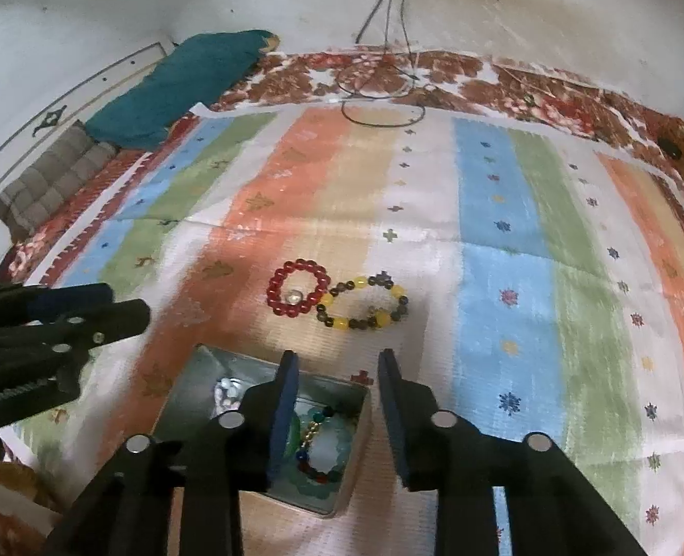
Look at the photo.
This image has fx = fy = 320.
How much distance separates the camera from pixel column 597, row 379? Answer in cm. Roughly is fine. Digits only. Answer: 22
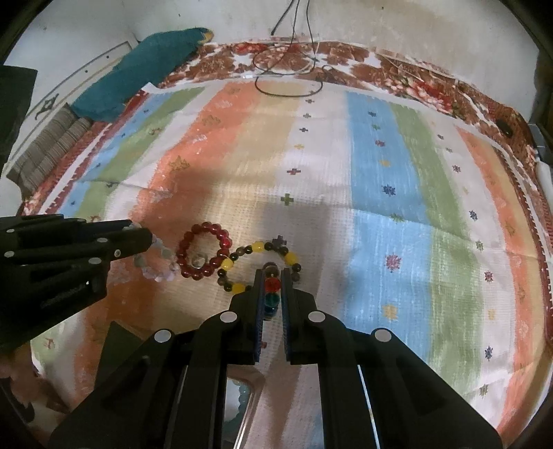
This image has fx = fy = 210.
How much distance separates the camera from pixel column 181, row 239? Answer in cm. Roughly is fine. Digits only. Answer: 25
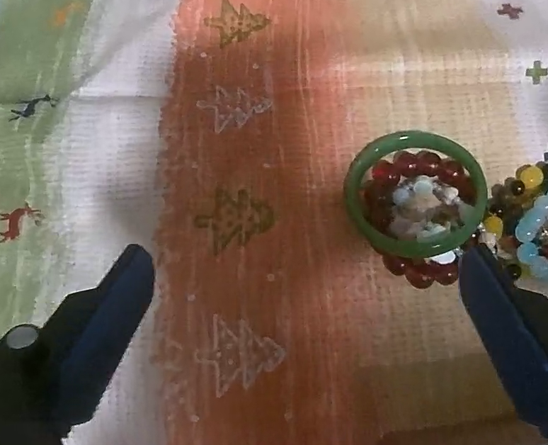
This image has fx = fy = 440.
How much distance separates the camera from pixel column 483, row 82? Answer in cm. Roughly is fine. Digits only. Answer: 23
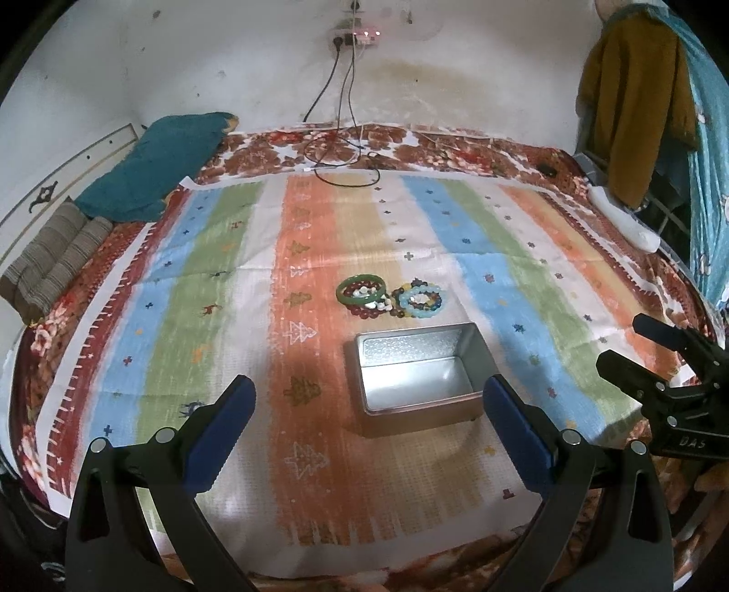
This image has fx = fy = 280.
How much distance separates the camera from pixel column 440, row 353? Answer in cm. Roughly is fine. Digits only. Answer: 33
